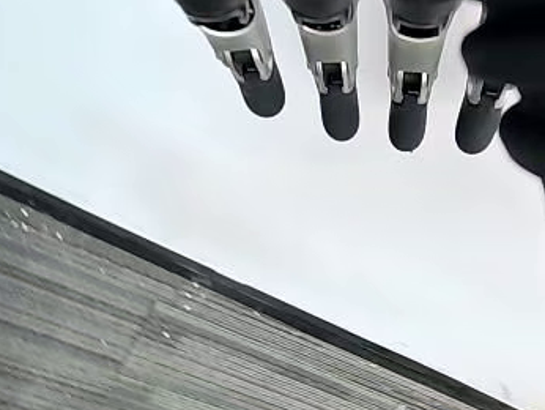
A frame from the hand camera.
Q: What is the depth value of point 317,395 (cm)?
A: about 60.3 centimeters
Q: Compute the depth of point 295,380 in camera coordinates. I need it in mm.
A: about 599 millimeters
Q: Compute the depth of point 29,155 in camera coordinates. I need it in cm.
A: about 44.6 centimeters
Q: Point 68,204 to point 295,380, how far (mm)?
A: about 314 millimeters
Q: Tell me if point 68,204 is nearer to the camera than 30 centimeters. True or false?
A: false
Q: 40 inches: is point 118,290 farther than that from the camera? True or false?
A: false
